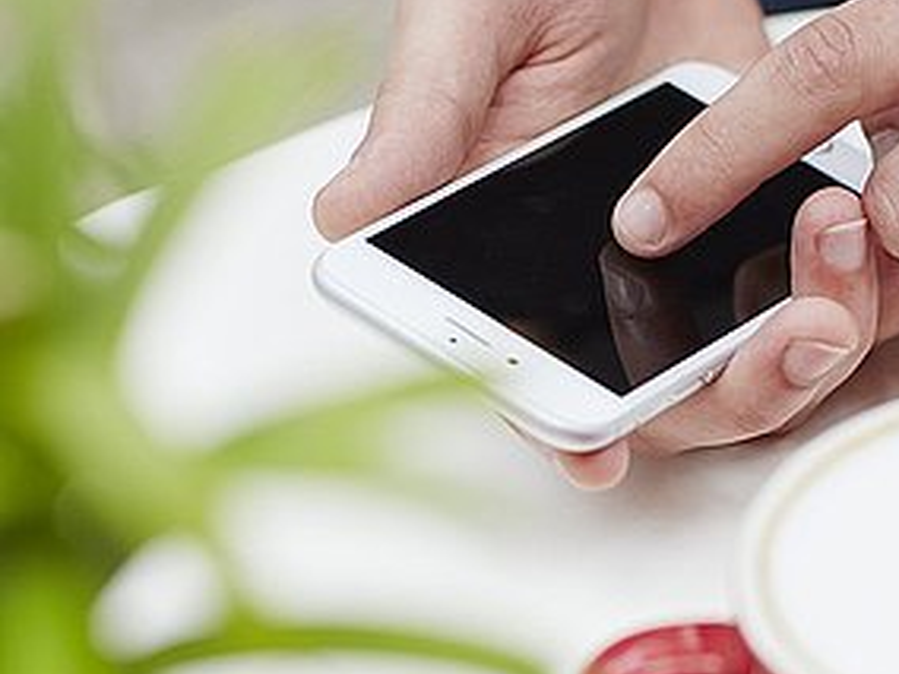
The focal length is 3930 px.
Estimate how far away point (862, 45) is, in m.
0.877
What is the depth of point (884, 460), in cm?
72.7
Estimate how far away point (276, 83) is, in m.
0.582
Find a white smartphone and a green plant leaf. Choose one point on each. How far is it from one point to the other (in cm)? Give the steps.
White smartphone: at (571, 273), depth ~ 88.9 cm
Green plant leaf: at (330, 643), depth ~ 56.6 cm
Difference in the image plane ~ 8.0 cm
Depth difference = 88.9 - 56.6 = 32.3 cm
Distance = sqrt(difference in the image plane**2 + depth difference**2) = sqrt(8.0**2 + 32.3**2) = 33.3 cm
